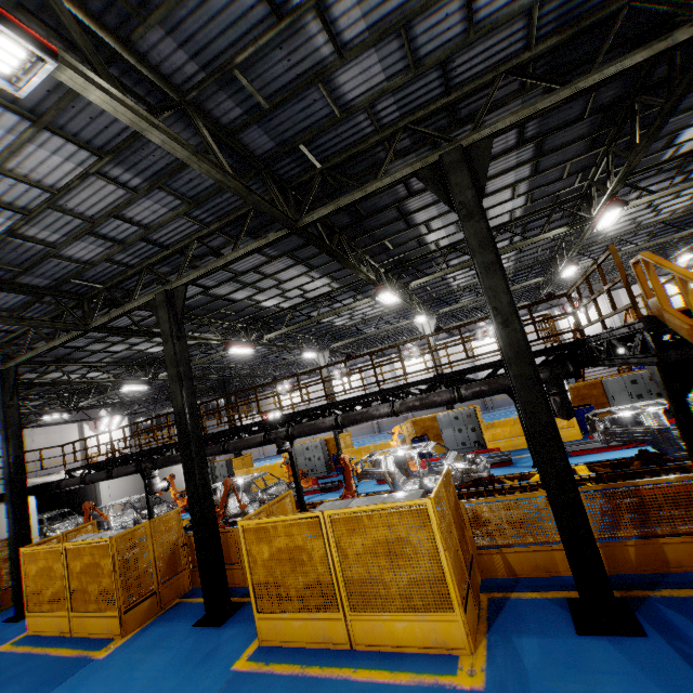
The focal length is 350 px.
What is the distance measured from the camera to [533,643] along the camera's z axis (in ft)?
16.6

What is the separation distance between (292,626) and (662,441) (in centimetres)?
1052

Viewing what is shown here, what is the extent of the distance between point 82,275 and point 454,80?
406 inches

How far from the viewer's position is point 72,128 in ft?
17.9

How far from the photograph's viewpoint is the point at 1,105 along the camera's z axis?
482 centimetres

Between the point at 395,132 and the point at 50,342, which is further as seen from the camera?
the point at 50,342

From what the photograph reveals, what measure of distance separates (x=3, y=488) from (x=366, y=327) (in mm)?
21601

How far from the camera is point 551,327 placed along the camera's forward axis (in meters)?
13.2

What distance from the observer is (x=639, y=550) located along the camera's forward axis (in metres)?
6.01

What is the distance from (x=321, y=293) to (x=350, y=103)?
10.1 meters

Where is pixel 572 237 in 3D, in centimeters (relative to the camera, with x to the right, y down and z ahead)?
(980, -472, 1504)

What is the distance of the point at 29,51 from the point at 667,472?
14756mm

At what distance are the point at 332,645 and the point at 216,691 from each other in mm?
1981

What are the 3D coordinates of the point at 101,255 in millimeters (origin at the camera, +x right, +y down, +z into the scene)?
(-6326, -2360, 8938)

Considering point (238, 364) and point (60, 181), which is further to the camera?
point (238, 364)

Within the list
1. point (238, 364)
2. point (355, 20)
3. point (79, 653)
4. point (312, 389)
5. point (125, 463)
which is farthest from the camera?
point (312, 389)

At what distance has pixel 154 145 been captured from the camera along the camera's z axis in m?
6.13

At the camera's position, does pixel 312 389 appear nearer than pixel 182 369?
No

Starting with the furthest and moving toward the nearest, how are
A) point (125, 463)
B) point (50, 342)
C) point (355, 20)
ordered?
point (125, 463)
point (50, 342)
point (355, 20)

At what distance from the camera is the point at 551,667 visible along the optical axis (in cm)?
460

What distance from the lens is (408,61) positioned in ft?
18.8

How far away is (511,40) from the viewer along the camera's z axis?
5812 millimetres

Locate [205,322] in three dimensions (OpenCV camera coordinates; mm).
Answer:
(-6200, -1069, 15203)
